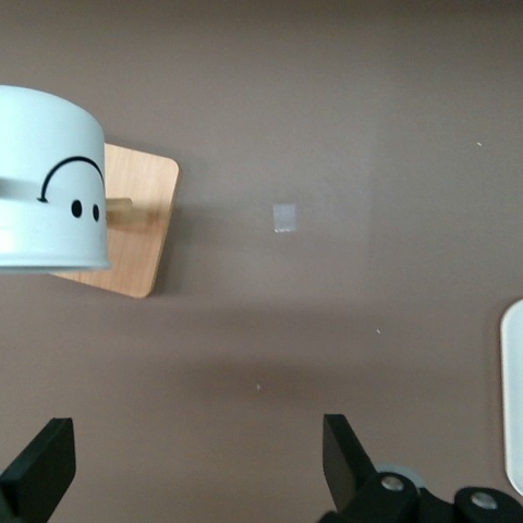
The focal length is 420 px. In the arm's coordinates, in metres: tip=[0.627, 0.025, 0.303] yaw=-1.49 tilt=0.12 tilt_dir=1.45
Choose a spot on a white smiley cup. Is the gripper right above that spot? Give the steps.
White smiley cup: pixel (24, 209)
Where the gripper would land: (252, 303)
Gap right in the picture ≈ -0.085 m
Gap up in the picture ≈ 0.088 m
Picture right, in the arm's axes = (cos(yaw), sin(yaw)) = (cos(-1.49), sin(-1.49)) = (0.081, -0.997)
Picture up, in the arm's axes = (-sin(yaw), cos(yaw)) = (0.997, 0.081)
Move = gap right × picture right + gap up × picture up = -0.085 × (0.081, -0.997) + 0.088 × (0.997, 0.081) = (0.081, 0.092) m
Target = tip + move = (0.627, 0.025) + (0.081, 0.092) = (0.708, 0.117) m
Length of the move = √(0.081² + 0.092²) = 0.123 m
Lined up (within 0.02 m)? 0.123 ≥ 0.02, so no
